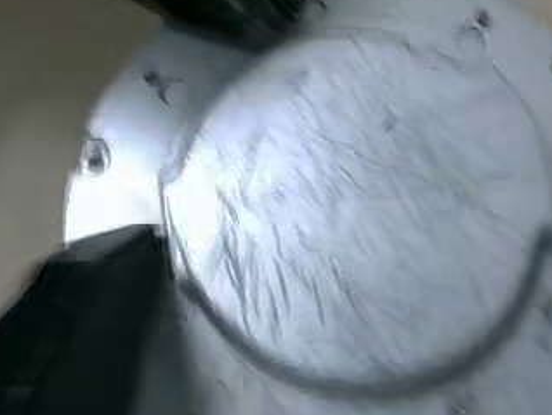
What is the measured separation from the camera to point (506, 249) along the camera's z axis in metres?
0.095

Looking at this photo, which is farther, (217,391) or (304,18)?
(304,18)

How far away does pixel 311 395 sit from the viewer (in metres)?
0.094

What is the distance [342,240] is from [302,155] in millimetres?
14

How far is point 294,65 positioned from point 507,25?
3.8cm

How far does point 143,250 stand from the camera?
0.318 feet

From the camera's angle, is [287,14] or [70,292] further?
[287,14]

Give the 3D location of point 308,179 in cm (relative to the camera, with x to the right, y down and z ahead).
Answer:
(0.5, -0.4, 9.9)

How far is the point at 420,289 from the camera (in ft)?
0.307

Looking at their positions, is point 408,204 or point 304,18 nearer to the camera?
point 408,204

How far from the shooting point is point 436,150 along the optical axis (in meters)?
0.099

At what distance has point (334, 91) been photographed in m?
0.103

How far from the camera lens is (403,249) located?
95mm

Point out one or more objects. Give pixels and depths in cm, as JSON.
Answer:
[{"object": "lid", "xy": [361, 214], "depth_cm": 9.7}]

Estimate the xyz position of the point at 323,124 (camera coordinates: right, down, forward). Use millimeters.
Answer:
(7, -12, 102)

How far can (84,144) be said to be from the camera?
11.7 cm
